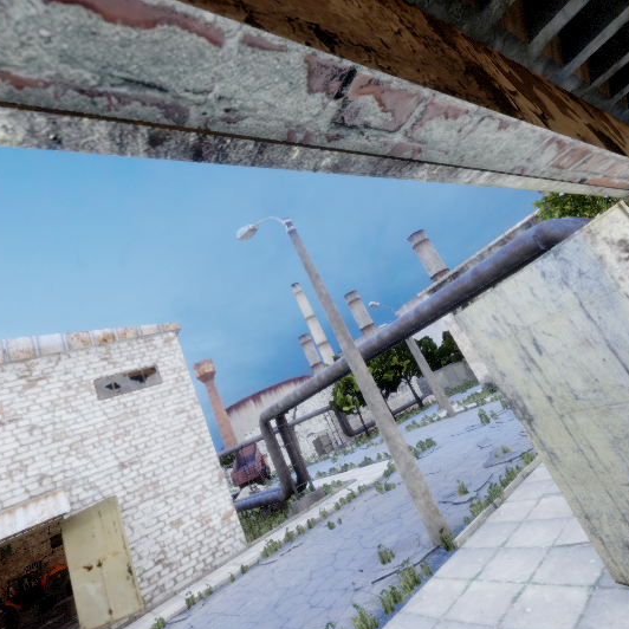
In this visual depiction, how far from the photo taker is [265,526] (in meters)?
18.5

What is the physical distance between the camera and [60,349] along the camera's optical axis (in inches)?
664

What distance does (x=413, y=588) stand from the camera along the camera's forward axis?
7262 mm

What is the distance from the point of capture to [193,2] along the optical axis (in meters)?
0.62

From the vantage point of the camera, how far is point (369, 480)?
19.6m

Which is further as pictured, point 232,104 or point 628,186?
point 628,186

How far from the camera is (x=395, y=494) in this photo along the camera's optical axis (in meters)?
14.5

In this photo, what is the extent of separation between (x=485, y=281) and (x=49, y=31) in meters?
10.7

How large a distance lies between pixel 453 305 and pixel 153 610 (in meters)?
15.4

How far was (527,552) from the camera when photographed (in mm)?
6757

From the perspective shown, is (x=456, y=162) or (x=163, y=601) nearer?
(x=456, y=162)

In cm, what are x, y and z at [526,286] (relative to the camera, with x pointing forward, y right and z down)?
(465, 257, -35)

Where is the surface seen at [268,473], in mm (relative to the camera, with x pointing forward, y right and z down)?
(51703, -6208, 21356)

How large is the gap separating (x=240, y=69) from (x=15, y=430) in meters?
19.2

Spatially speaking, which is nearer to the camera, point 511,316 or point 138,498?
point 511,316

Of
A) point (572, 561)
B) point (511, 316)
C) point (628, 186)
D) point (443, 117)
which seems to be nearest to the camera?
point (443, 117)

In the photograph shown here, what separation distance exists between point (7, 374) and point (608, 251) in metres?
20.0

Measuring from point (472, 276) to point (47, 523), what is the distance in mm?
17285

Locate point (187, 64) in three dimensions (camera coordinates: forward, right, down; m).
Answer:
(0.70, -0.24, -0.48)

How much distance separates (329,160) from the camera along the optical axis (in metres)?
1.11

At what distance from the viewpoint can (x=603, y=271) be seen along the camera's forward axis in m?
3.81

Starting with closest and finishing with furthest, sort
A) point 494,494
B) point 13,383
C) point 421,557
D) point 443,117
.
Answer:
1. point 443,117
2. point 421,557
3. point 494,494
4. point 13,383

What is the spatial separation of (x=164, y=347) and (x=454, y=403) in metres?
28.8
